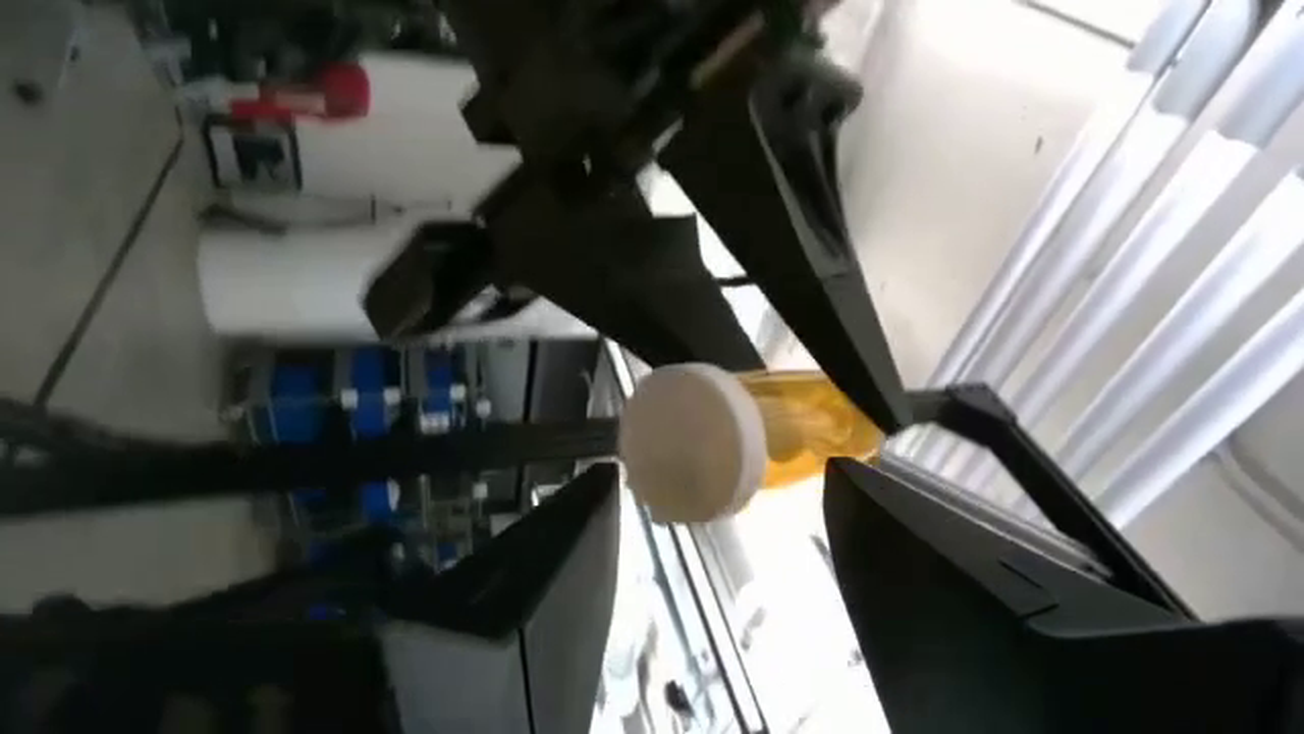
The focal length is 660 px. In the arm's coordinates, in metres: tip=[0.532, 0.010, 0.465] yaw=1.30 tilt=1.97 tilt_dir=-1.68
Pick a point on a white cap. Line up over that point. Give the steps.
White cap: pixel (693, 441)
Spot straight below the gripper: (719, 488)
Gap right in the image ~ 0.004 m
Gap up in the image ~ -0.010 m, ignoring height (the point only appears above the landing spot because of the viewpoint)
Image right, in the arm's axes = (cos(yaw), sin(yaw)) = (cos(1.30), sin(1.30)) = (0.267, 0.964)
Image up, in the arm's axes = (-sin(yaw), cos(yaw)) = (-0.964, 0.267)
Move = gap right * image right + gap up * image up = 0.004 * (0.267, 0.964) + (-0.010) * (-0.964, 0.267) = (0.011, 0.001) m
New position = tip + move = (0.532, 0.010) + (0.011, 0.001) = (0.543, 0.011) m
Distance to move = sqrt(0.011**2 + 0.001**2) = 0.011 m
Lined up already (within 0.02 m)? 0.011 < 0.02, so yes
